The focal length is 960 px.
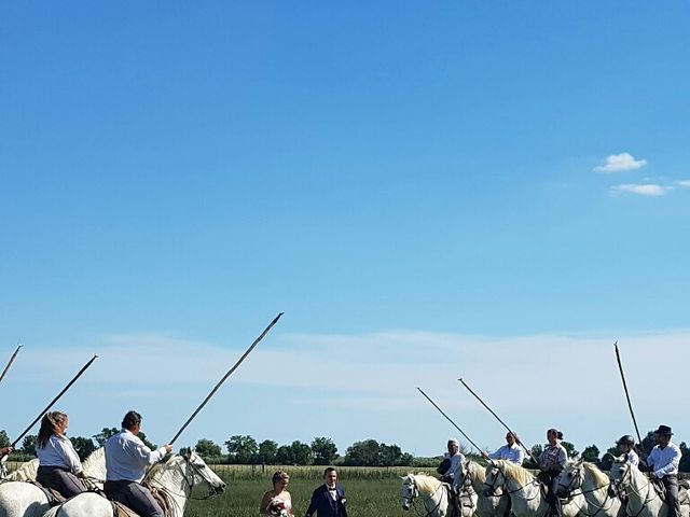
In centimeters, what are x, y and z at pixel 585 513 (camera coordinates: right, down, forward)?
(478, 506, 1906)

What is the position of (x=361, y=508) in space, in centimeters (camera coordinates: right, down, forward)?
(56, 843, 3234)

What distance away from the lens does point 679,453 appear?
19.4 meters

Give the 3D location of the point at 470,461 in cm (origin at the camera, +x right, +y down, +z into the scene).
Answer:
(259, 418, 1980)

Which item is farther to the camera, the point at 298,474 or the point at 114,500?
the point at 298,474

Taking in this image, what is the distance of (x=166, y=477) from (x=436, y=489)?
824 cm

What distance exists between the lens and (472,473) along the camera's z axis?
19594 mm

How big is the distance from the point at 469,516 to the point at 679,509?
13.7 ft

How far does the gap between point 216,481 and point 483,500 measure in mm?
8091

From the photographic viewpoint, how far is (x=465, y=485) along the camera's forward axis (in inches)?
776

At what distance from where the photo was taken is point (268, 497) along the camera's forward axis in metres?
12.0

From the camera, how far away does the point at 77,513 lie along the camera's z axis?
10.7m

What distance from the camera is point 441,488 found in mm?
19703

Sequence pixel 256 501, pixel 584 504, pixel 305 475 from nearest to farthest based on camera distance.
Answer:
pixel 584 504 < pixel 256 501 < pixel 305 475

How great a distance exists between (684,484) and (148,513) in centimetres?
1247

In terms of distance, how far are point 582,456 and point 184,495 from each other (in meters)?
10.1

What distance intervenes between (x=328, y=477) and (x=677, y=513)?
9.54m

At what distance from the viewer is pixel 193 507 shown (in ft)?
105

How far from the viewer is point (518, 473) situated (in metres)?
19.2

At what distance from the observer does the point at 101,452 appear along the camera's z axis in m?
13.7

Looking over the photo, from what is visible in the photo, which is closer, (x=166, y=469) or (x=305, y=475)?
(x=166, y=469)

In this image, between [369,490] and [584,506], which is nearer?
[584,506]

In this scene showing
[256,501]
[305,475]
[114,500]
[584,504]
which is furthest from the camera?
[305,475]
